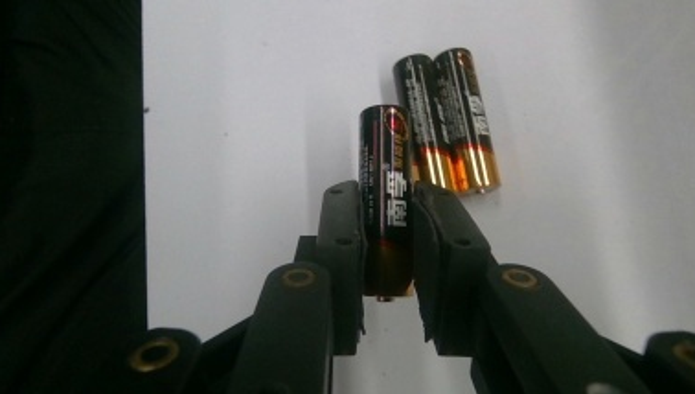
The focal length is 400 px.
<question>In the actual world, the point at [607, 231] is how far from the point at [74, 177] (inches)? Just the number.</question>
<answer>9.4</answer>
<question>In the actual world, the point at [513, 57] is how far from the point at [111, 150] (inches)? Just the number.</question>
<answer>7.7</answer>
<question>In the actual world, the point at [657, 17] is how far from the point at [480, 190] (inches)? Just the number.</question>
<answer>4.1</answer>
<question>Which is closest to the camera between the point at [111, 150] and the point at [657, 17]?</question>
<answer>point at [657, 17]</answer>
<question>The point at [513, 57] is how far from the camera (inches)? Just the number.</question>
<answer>5.9</answer>
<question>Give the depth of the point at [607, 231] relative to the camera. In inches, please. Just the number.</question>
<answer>5.3</answer>
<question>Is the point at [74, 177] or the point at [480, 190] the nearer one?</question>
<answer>point at [480, 190]</answer>
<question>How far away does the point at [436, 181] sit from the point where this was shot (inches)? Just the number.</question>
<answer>5.0</answer>
